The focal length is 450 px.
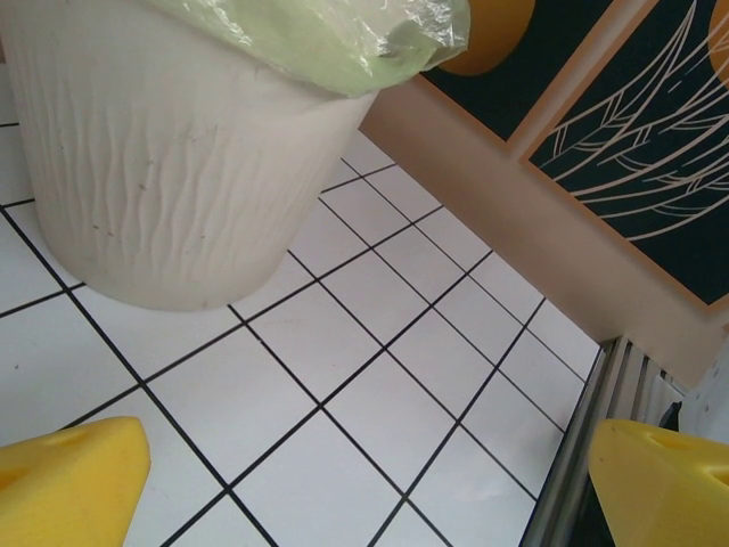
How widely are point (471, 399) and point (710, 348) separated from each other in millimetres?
396

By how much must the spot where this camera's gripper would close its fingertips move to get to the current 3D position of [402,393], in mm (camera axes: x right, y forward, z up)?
(37, 334, -77)

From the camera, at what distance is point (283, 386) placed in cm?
37.9

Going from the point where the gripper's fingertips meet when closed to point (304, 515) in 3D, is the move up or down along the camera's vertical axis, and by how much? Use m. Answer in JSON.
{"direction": "down", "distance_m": 0.138}

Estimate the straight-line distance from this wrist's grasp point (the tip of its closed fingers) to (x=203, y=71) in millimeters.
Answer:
195

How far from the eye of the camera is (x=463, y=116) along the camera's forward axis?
685mm

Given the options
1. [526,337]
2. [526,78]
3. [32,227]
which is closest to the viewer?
[32,227]

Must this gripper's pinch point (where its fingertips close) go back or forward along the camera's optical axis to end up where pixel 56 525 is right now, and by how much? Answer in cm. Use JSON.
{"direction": "back", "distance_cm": 2.6}

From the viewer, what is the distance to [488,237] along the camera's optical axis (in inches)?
28.80

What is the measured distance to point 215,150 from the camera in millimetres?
255

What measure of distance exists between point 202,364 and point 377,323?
0.18 meters

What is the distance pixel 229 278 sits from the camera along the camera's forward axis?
0.37 meters

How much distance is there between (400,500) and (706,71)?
22.28 inches

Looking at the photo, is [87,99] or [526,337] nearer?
[87,99]

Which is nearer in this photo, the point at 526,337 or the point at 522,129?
the point at 526,337

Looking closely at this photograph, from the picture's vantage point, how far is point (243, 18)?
193 millimetres

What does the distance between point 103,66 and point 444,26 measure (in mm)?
170

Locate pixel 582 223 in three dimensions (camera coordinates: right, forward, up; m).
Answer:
(0.317, 0.645, 0.075)

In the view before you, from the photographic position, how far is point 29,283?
0.34m

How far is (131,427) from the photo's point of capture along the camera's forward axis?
88mm

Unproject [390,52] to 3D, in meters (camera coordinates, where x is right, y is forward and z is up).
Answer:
(0.014, 0.230, 0.115)

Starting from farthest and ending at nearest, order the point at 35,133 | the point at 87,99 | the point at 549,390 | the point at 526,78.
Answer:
the point at 526,78 → the point at 549,390 → the point at 35,133 → the point at 87,99

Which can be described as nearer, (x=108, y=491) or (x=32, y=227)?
(x=108, y=491)

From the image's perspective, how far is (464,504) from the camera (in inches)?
15.00

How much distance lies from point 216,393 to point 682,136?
1.958 ft

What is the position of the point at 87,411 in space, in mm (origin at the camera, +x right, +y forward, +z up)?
(-188, 304, -93)

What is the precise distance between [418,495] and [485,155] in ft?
1.66
